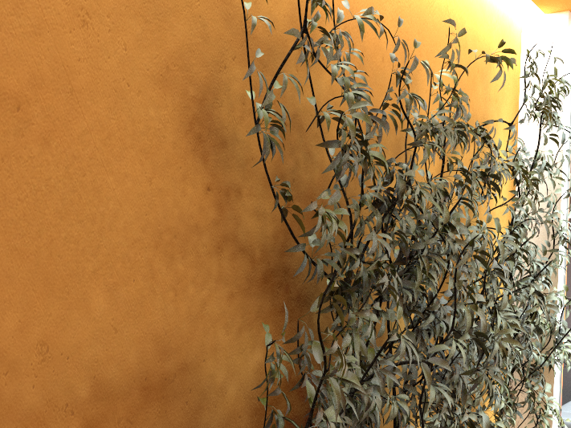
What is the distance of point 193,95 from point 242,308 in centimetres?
64

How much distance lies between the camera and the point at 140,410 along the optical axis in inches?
69.4

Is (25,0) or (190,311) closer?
(25,0)

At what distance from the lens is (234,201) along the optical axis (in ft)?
6.80

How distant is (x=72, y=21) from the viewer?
5.25 ft

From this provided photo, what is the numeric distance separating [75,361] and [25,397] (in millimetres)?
144

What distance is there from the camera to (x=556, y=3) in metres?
3.98

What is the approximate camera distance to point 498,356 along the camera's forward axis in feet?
7.69

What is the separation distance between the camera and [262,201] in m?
2.18

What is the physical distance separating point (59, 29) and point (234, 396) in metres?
1.13

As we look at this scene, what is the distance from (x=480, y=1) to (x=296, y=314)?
2.15 m

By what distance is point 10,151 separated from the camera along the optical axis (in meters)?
1.47

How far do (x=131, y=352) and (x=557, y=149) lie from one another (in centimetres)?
307

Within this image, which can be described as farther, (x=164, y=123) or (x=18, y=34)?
(x=164, y=123)

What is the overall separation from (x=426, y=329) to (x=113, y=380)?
1.23 metres

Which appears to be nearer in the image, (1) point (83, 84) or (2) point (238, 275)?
(1) point (83, 84)

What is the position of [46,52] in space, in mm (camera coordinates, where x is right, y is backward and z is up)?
(-519, -1543, 351)

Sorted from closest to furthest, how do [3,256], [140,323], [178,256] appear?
[3,256] < [140,323] < [178,256]

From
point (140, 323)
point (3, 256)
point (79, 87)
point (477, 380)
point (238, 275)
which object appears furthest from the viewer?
point (477, 380)

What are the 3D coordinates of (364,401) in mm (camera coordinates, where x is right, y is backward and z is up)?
(210, -1892, -502)

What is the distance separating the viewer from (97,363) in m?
1.65

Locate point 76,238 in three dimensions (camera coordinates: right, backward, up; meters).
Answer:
(-0.48, -1.61, -0.06)

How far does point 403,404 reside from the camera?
200 centimetres
